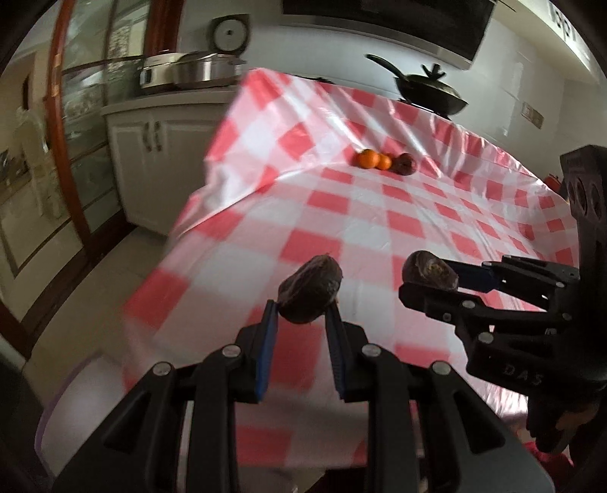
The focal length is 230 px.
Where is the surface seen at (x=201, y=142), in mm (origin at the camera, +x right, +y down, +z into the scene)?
(-348, -369, 686)

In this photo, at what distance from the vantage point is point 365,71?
2.781ft

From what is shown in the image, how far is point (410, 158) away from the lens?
0.464m

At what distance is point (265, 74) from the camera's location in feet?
0.870

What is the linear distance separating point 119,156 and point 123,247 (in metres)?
0.531

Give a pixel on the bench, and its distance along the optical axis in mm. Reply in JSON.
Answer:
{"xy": [379, 228], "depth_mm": 286}

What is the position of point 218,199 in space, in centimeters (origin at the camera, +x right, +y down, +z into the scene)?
(-9.4, -5.6, 24.5)

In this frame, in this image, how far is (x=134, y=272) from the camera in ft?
3.126

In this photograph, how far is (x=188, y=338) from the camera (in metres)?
0.141

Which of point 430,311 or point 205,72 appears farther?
point 205,72

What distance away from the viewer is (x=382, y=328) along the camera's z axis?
173mm

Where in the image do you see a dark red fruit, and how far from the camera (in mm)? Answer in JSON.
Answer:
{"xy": [405, 164], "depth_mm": 470}

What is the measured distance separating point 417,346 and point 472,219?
37.5cm

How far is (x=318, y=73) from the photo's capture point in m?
0.896

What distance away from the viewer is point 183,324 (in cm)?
14.8

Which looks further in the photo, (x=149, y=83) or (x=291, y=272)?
(x=149, y=83)

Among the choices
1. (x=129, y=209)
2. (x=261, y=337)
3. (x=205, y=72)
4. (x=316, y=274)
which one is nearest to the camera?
(x=261, y=337)

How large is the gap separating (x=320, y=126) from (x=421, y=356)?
1.239ft
